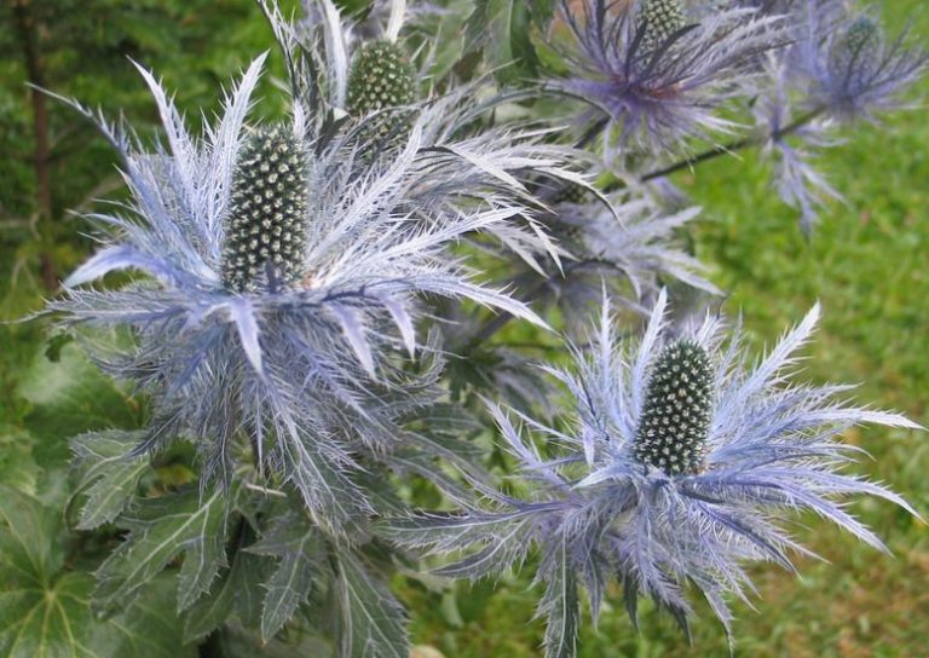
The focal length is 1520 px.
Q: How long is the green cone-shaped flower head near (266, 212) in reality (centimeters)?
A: Roughly 3.9 cm at its longest.
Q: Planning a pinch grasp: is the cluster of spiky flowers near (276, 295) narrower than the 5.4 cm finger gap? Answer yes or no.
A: No
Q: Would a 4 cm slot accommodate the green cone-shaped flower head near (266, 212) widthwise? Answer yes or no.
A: Yes
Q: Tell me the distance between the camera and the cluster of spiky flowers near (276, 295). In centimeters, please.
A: About 34.2 cm from the camera.
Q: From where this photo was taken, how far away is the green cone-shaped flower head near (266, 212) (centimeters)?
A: It's 35.5 cm away.
